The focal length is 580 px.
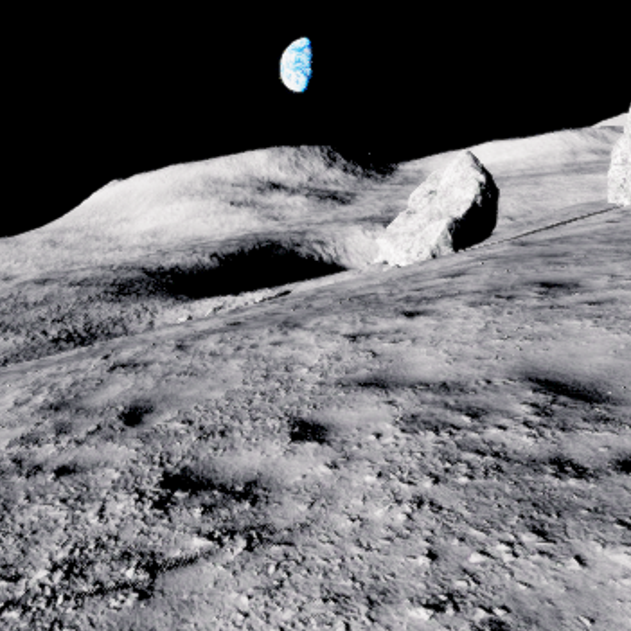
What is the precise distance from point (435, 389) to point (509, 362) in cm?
82

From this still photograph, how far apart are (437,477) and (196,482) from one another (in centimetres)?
162

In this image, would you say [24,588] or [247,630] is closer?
[247,630]

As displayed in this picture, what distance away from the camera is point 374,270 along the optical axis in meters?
61.4

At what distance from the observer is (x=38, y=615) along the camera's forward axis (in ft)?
8.92

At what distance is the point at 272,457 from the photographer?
163 inches

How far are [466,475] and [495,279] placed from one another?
704 centimetres

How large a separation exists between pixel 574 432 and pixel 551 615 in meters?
1.70

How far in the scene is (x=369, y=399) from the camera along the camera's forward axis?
5022mm

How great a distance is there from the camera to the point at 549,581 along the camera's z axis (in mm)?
2376

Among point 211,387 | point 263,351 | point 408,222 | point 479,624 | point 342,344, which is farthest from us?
point 408,222

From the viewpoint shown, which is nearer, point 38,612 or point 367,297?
point 38,612

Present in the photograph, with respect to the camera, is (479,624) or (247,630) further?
(247,630)

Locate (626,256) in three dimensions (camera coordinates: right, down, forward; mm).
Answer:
(5054, -977, 9688)

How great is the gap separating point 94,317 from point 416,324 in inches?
3036

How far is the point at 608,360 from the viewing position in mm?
4876

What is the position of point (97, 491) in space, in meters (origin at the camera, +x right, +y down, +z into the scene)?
(-1.57, 1.27, 4.11)

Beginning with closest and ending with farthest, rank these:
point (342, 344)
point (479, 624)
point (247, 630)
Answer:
point (479, 624), point (247, 630), point (342, 344)

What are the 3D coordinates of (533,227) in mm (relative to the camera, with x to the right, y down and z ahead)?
(17751, -7273, 48213)

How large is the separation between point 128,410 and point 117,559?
10.9ft

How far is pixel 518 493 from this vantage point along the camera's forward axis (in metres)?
3.08

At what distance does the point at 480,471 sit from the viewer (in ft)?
11.1

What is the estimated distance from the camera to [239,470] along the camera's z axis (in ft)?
13.2
